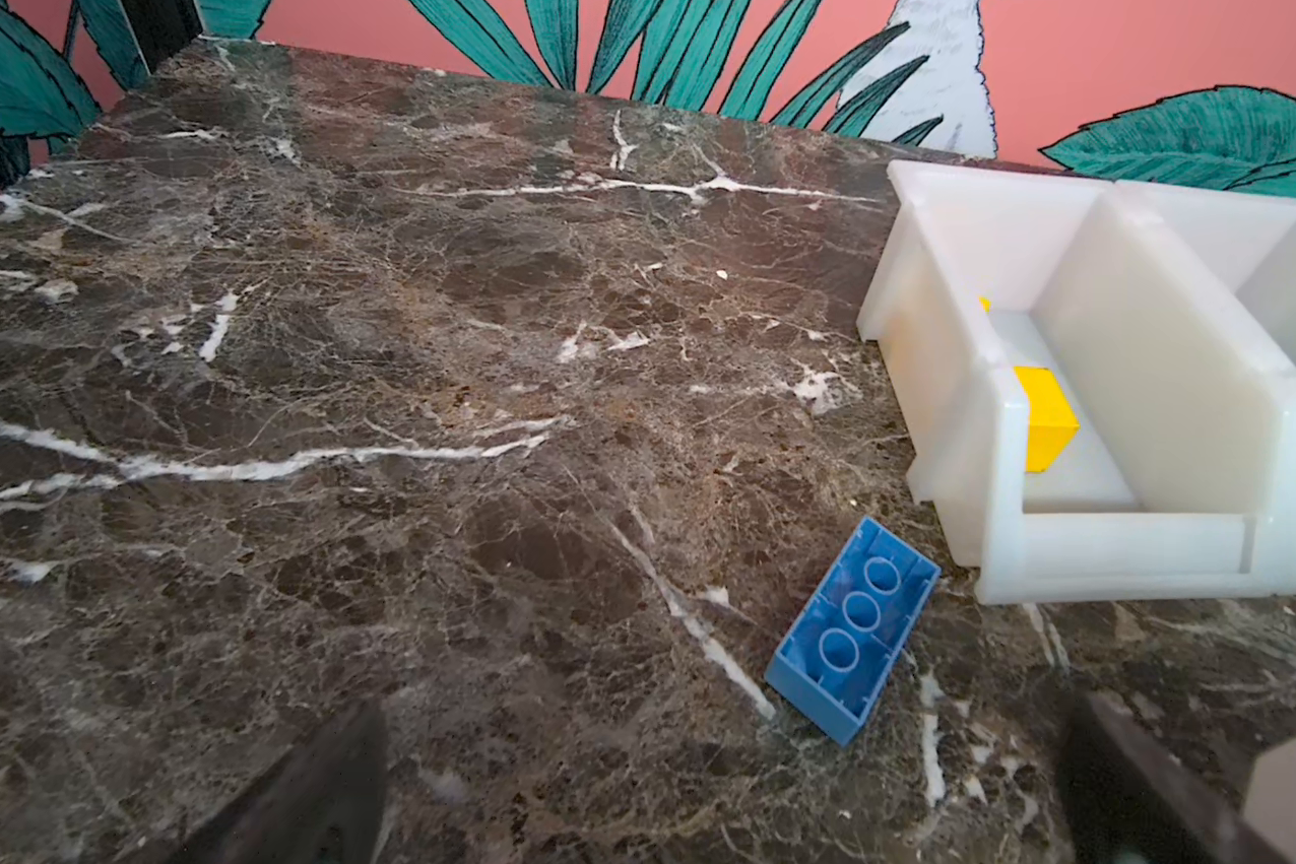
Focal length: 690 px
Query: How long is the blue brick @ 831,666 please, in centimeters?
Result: 6.8 cm
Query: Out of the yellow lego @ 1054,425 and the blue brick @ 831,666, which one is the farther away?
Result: the yellow lego
